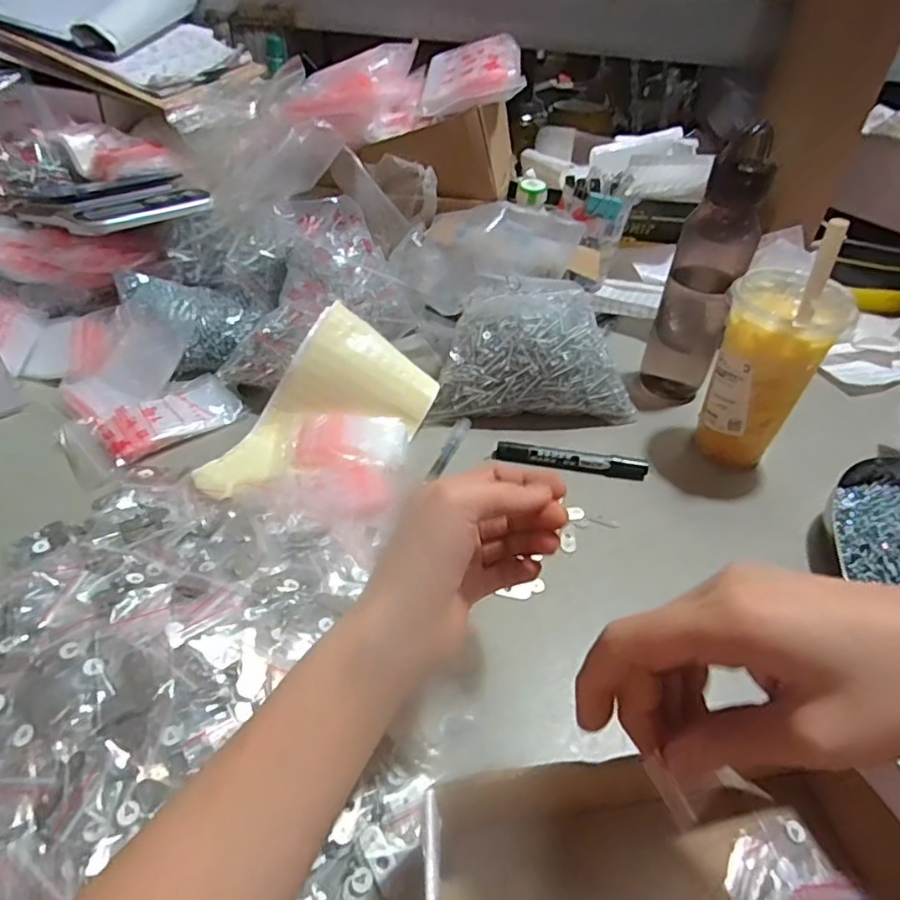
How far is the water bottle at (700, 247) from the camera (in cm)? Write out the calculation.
Edges: (764, 122), (655, 399)
True size ≈ 28.4 cm
Size in pixels = sqrt((764 - 655)^2 + (399 - 122)^2) = 298 px
Focal length ≈ 600 px
Depth = focal length * true size / size in pixels = 600 * 28.4 / 298 = 57.2 cm
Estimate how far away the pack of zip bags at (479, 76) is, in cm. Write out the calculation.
Edges: (419, 107), (524, 78)
True size ≈ 12.7 cm
Size in pixels = sqrt((524 - 419)^2 + (107 - 78)^2) = 109 px
Depth = focal length * true size / size in pixels = 600 * 12.7 / 109 = 69.9 cm
